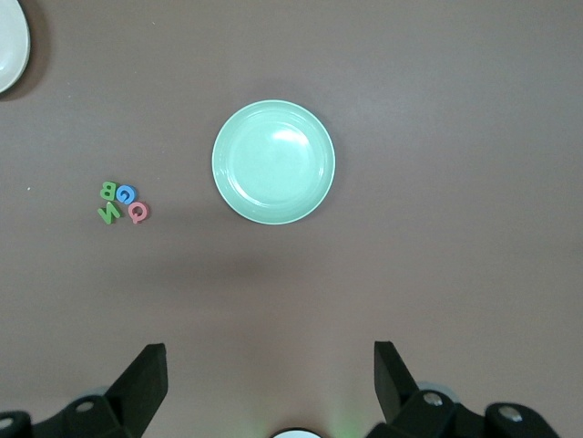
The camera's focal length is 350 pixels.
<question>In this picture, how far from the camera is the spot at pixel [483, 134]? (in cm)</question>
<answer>approximately 57.6 cm</answer>
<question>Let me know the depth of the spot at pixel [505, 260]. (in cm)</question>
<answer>approximately 61.5 cm</answer>
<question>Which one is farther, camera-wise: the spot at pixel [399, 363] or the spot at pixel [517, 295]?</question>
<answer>the spot at pixel [517, 295]</answer>
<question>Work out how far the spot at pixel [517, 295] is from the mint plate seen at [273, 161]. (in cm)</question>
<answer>approximately 49.4 cm</answer>
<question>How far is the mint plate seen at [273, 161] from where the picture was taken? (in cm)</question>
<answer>approximately 58.8 cm</answer>
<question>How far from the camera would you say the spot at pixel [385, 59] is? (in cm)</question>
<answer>approximately 55.8 cm</answer>
